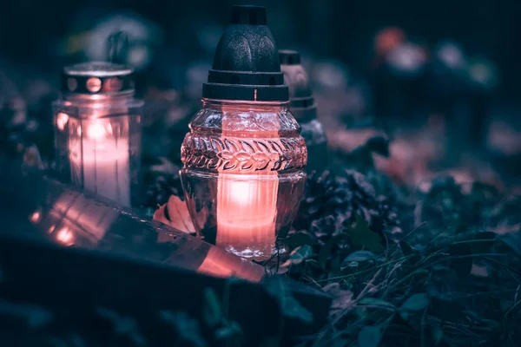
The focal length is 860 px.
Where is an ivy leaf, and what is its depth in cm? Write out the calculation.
Location: (286, 300)
Endpoints: (267, 278), (307, 322)
Apparent span = sqrt((307 - 267)^2 + (322 - 278)^2) = 59 px
True span ≈ 4.5 cm
Depth = focal length * true span / apparent span = 860 * 4.5 / 59 = 65.6 cm
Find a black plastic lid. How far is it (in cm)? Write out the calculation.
Location: (247, 61)
Endpoints: (245, 100), (248, 6)
Apparent span = sqrt((248 - 245)^2 + (100 - 6)^2) = 94 px
True span ≈ 8.5 cm
Depth = focal length * true span / apparent span = 860 * 8.5 / 94 = 77.8 cm
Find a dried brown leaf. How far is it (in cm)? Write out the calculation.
Location: (175, 215)
Endpoints: (161, 206), (194, 230)
Apparent span = sqrt((194 - 161)^2 + (230 - 206)^2) = 41 px
True span ≈ 4.1 cm
Depth = focal length * true span / apparent span = 860 * 4.1 / 41 = 86.0 cm
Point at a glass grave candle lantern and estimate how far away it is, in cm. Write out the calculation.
Location: (245, 145)
Endpoints: (241, 256), (247, 6)
Apparent span = sqrt((247 - 241)^2 + (256 - 6)^2) = 250 px
True span ≈ 22.8 cm
Depth = focal length * true span / apparent span = 860 * 22.8 / 250 = 78.4 cm
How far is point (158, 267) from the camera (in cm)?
66.4
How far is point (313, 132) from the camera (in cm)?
97.7
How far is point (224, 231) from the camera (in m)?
0.801
